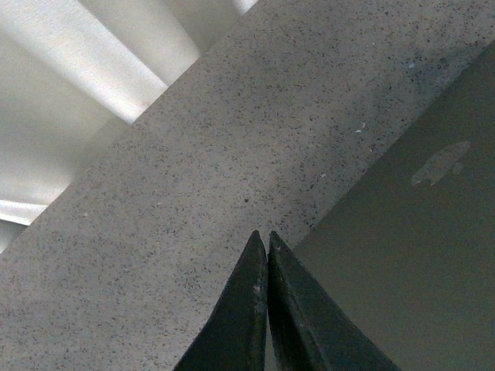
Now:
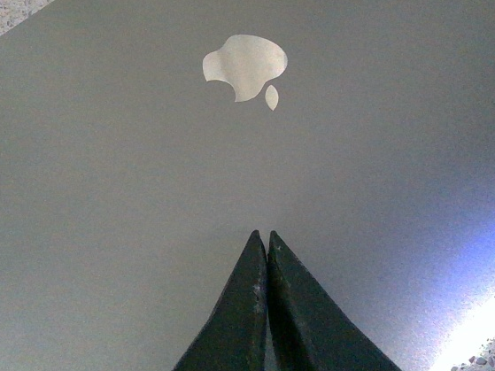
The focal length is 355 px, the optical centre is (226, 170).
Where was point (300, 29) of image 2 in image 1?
out of view
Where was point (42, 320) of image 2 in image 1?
out of view
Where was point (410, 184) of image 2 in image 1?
out of view
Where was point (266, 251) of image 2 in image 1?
on the gripper
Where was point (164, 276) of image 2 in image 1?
out of view
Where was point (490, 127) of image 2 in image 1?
out of view
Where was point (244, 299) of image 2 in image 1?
on the gripper
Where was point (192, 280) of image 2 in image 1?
out of view
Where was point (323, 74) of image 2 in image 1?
out of view
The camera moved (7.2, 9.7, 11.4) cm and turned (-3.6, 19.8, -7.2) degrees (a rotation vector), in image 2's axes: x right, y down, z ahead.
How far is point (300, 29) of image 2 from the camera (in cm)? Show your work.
In image 1: out of view, so can't triangulate
Depth ≈ 14.0 cm
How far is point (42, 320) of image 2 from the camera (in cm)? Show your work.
In image 1: out of view, so can't triangulate
Depth ≈ 10.8 cm
